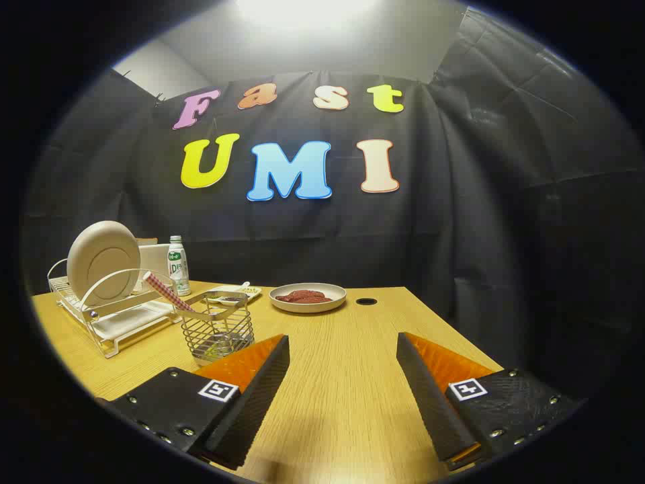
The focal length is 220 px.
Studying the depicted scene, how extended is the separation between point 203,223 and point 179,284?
1.346 ft

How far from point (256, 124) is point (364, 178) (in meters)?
0.643

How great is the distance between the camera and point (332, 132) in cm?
92.6

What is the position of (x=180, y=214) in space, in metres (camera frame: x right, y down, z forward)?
(-0.681, -0.154, 0.886)

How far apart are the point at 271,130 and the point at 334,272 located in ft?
2.704

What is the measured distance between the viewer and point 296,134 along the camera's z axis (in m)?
0.923

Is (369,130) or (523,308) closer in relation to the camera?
(523,308)

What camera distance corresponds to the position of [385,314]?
1.414 ft

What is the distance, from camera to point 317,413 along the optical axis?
14.8 centimetres

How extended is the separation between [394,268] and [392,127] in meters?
0.796

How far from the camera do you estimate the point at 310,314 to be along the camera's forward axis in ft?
1.482

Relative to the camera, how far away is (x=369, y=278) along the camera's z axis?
0.854 metres

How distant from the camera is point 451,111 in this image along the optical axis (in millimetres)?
775

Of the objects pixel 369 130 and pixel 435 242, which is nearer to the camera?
pixel 435 242

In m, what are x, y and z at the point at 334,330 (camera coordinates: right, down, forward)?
(0.018, 0.182, 0.367)

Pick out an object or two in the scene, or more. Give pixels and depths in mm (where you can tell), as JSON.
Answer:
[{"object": "wire basket", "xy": [219, 331]}, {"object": "spoon", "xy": [166, 294]}, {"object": "small flat tray", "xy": [236, 292]}, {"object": "pale round plate", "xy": [103, 261]}, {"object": "small bottle", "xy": [178, 265], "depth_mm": 571}, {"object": "white wire rack", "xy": [113, 316]}]

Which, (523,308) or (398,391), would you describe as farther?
(523,308)

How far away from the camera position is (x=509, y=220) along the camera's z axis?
1.720ft
